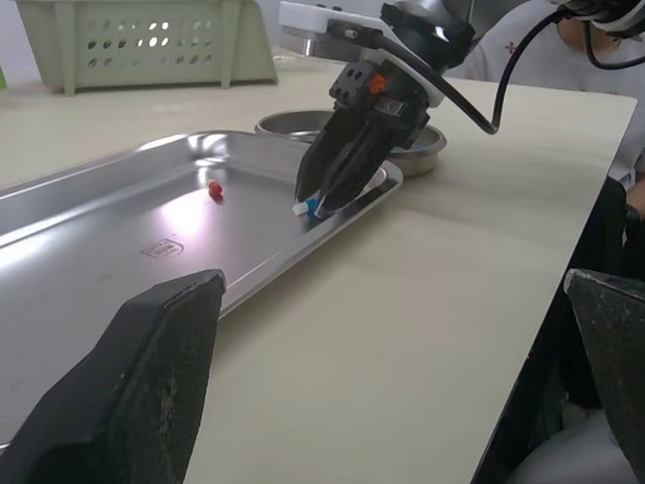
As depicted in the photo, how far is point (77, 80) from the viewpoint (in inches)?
25.77

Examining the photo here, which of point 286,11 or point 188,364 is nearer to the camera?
point 188,364

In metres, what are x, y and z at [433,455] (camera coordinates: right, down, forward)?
(0.038, 0.073, 0.165)

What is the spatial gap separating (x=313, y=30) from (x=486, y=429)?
0.21 metres

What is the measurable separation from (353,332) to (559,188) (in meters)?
0.23

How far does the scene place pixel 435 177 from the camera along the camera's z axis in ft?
1.27

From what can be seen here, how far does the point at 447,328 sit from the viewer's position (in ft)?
0.73

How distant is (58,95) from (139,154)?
0.37 metres

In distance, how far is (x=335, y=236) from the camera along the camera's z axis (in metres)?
0.30

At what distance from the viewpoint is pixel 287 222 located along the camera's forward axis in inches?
12.66

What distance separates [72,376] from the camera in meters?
0.07

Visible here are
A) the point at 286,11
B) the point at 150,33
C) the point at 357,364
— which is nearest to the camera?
the point at 357,364

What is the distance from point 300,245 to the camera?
25.1 centimetres

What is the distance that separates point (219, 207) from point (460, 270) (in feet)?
0.56

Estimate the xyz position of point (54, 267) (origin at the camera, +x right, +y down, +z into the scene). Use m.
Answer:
(-0.146, 0.014, 0.279)

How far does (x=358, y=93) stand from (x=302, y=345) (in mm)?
155

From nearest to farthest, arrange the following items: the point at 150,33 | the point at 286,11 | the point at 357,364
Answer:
the point at 357,364 → the point at 286,11 → the point at 150,33

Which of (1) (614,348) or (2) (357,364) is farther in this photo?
(2) (357,364)

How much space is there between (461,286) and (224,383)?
129mm

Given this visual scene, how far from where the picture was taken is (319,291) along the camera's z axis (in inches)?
9.90

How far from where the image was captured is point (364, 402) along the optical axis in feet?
0.61

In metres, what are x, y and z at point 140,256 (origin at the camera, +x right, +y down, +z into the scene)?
(-0.103, 0.008, 0.288)

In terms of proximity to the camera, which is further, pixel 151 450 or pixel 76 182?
pixel 76 182
